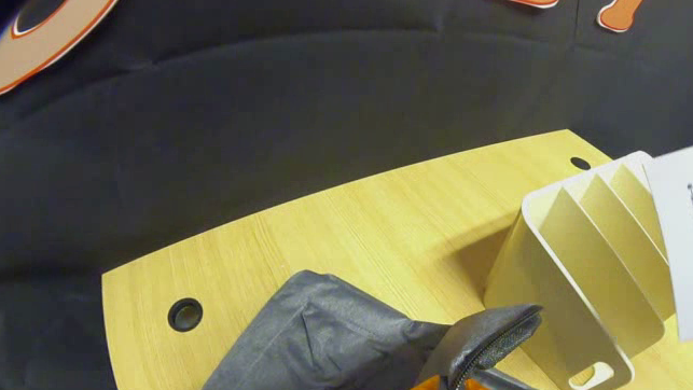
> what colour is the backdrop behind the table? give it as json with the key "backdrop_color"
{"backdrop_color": "black"}
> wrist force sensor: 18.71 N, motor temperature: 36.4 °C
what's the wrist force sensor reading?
it reads 18.71 N
> Need depth of the point at (546, 178) from the camera. [inches] Answer in a sentence.
The camera sees the point at (546, 178) at a depth of 26.2 inches.
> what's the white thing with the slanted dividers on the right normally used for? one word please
organizing
> Of the two, the table at (359, 220) and the spot at (305, 371), which is closest to the camera? Answer in a sentence.
Measured from the camera, the closer of the table at (359, 220) and the spot at (305, 371) is the spot at (305, 371).
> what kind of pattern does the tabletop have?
light wood grain
> Depth to the point at (501, 211), please. [inches] Answer in a sentence.
Looking through the camera, the point at (501, 211) is about 23.1 inches away.
